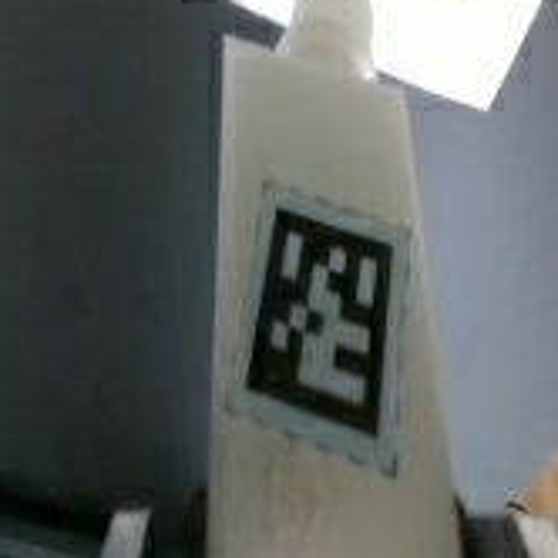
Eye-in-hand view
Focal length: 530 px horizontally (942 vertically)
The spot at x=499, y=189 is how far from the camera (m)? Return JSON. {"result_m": 0.236}
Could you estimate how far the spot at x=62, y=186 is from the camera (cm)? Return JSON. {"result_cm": 25.3}
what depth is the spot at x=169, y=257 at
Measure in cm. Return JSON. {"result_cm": 27.4}
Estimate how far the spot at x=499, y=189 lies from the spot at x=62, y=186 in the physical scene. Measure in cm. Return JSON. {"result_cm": 20.1}
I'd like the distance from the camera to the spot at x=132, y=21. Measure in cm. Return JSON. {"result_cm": 20.7}
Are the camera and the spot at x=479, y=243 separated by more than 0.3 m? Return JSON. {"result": false}
